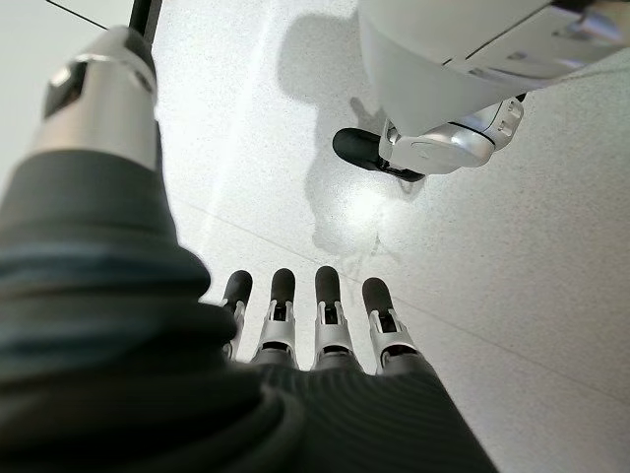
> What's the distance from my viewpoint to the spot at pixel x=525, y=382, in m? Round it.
approximately 0.62 metres
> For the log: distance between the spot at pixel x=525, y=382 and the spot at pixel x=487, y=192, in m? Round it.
approximately 0.38 metres
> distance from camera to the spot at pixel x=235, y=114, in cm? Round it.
approximately 64 centimetres
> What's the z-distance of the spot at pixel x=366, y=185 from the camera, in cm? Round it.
approximately 62 centimetres
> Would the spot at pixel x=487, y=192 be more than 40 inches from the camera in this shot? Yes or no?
no
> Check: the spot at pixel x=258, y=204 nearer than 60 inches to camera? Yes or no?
yes
